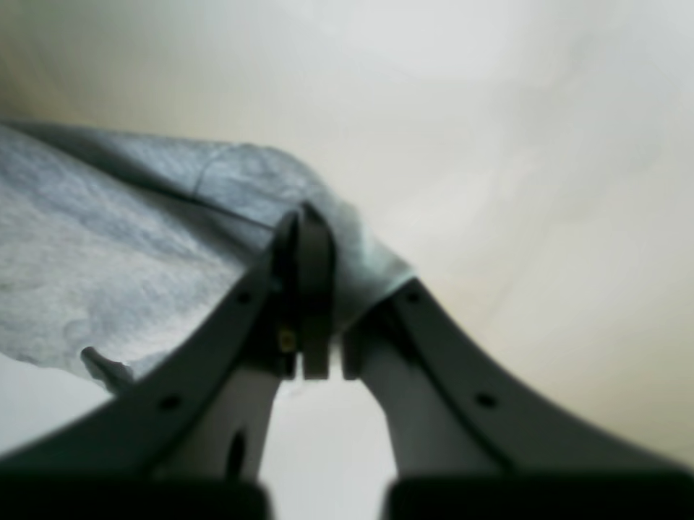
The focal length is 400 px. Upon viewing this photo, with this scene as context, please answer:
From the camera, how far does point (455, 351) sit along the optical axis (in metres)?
0.071

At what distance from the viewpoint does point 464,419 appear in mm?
56

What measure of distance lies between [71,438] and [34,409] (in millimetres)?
618

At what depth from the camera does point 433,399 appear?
6.4cm

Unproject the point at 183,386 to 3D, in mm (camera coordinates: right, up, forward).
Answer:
(-25, -19, 60)

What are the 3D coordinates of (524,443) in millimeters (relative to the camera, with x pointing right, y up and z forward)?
(22, -23, 51)

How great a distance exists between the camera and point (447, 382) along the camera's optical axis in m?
0.063

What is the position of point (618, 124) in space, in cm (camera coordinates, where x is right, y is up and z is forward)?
(26.6, 13.3, 40.0)

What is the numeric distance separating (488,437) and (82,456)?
0.166ft

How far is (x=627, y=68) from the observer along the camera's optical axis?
1.226 feet

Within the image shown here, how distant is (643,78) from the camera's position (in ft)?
1.238

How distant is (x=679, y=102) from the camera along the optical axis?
1.267 ft

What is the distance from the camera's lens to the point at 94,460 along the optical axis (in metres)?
0.045

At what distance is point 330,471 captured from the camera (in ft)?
1.902
